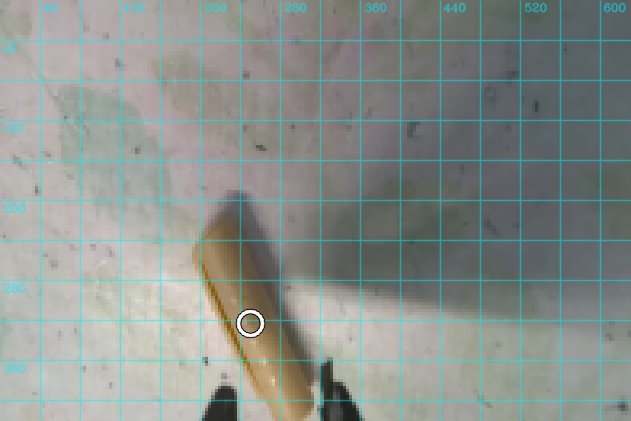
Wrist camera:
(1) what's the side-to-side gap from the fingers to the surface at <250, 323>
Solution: left 0.6 centimetres
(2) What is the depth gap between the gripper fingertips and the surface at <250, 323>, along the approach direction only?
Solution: approximately 3.0 centimetres
